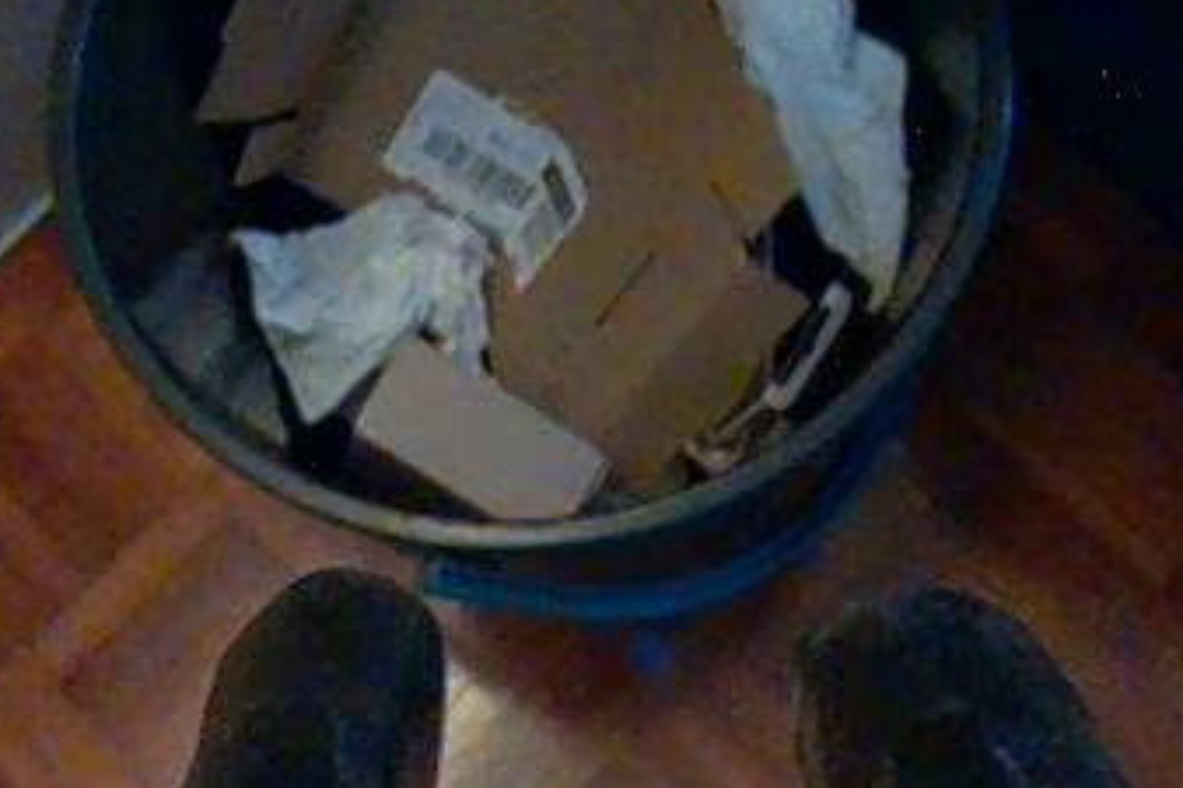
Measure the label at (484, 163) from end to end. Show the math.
True span ≈ 7.2 cm
Edge pixels: (418, 104), (564, 234)
Apparent span = √((564 - 418)² + (234 - 104)²) = 195 px
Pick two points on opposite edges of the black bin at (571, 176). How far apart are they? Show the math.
True span ≈ 26.3 cm
Edge pixels: (57, 176), (999, 176)
Apparent span = 999 - 57 = 942 px
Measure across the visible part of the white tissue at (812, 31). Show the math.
True span ≈ 3.5 cm
Edge pixels: (747, 65), (853, 11)
Apparent span = √((853 - 747)² + (65 - 11)²) = 119 px
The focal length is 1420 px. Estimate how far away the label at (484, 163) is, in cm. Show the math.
Depth = focal length · true span / apparent span = 1420 · 7.2 / 195 = 52.4 cm
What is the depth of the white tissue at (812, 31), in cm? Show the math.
Depth = focal length · true span / apparent span = 1420 · 3.5 / 119 = 41.8 cm
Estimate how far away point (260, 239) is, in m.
0.52
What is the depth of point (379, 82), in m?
0.51
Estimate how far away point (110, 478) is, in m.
0.68
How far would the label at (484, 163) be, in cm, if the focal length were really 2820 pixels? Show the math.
Depth = focal length · true span / apparent span = 2820 · 7.2 / 195 = 104.1 cm
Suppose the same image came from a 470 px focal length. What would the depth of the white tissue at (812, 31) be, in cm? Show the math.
Depth = focal length · true span / apparent span = 470 · 3.5 / 119 = 13.8 cm
